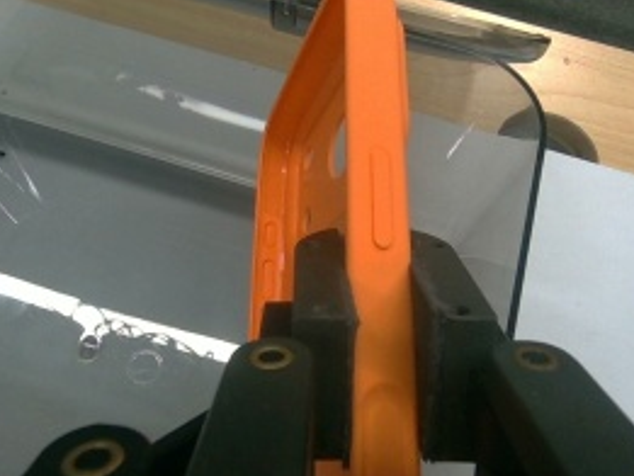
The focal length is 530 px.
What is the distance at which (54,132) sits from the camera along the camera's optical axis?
0.23 meters

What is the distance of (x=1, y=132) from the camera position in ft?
0.75

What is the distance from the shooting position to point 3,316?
0.19m

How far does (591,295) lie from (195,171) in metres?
0.17

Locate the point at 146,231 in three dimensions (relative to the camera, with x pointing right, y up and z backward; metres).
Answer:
(-0.068, 0.002, -0.212)

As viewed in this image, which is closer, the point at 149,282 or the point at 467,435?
the point at 467,435

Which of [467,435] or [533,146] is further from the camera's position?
[533,146]

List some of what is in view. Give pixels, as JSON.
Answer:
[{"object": "clear plastic box", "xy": [49, 261]}, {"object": "orange phone case", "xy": [341, 151]}]

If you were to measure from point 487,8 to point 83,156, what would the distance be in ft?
3.98

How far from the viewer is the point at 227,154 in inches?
9.00

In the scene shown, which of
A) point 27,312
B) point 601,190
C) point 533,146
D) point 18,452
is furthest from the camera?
point 601,190

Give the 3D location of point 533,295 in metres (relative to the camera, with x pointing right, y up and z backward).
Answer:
(0.086, -0.023, -0.210)

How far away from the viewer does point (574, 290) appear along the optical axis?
8.31 inches

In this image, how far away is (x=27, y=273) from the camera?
0.20 meters

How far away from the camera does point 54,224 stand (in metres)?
0.21

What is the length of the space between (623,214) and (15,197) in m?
0.26

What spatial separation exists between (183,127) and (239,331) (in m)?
0.10

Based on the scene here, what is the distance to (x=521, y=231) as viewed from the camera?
108mm
